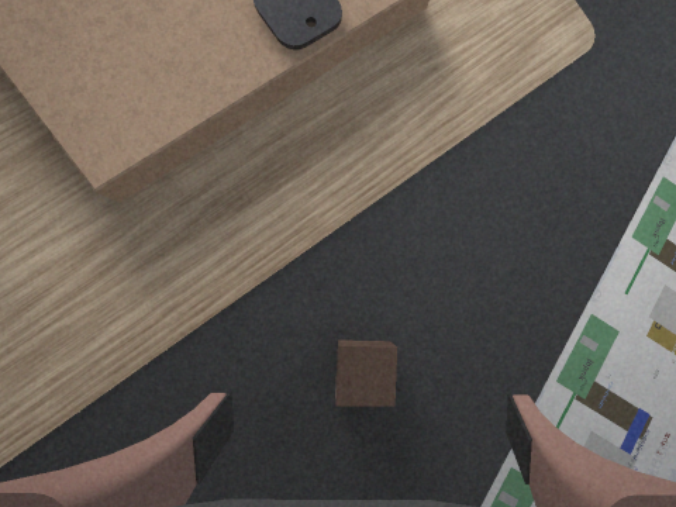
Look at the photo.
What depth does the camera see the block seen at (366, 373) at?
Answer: Roughly 6.8 inches
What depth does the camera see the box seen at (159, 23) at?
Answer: Roughly 7.2 inches
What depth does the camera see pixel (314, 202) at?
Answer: Roughly 7.8 inches
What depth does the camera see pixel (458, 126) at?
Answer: Roughly 7.9 inches
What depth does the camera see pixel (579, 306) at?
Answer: Roughly 7.7 inches
